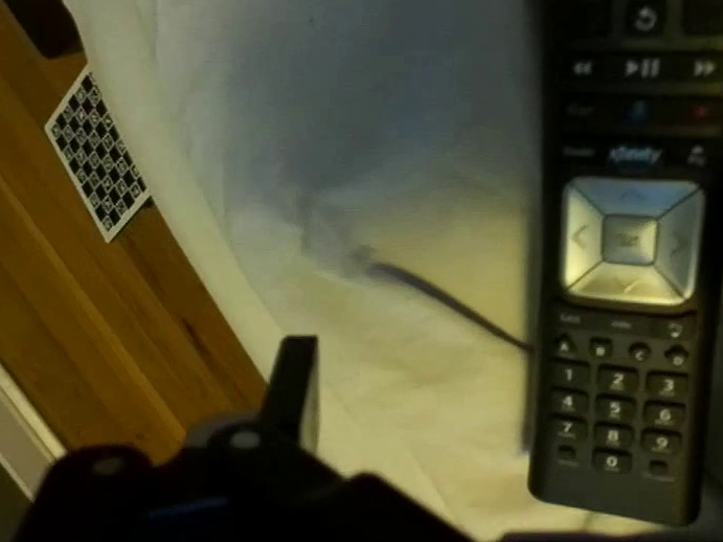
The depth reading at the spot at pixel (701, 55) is 6.7in.
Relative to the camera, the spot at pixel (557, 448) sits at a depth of 8.8in.
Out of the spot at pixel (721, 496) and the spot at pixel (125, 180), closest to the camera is the spot at pixel (721, 496).
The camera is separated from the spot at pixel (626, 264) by 7.6in.
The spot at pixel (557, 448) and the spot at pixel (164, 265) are 39.5in apart.
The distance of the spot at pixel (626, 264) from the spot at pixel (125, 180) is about 38.2in.
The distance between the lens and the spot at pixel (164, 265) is 45.7in.
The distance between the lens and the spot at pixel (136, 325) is 48.8in.
